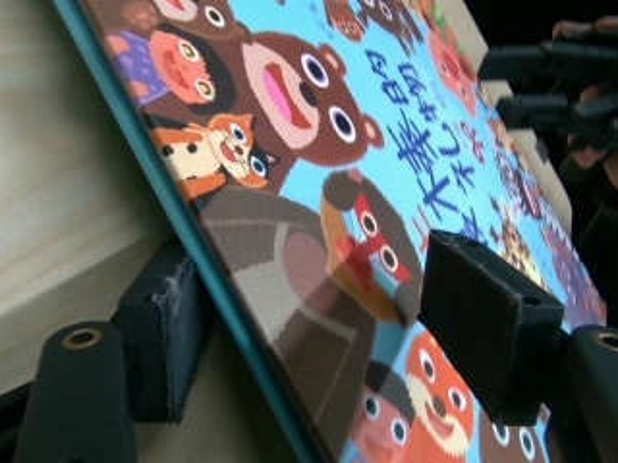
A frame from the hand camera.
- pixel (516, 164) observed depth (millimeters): 271
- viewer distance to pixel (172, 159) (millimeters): 74
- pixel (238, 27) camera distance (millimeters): 105
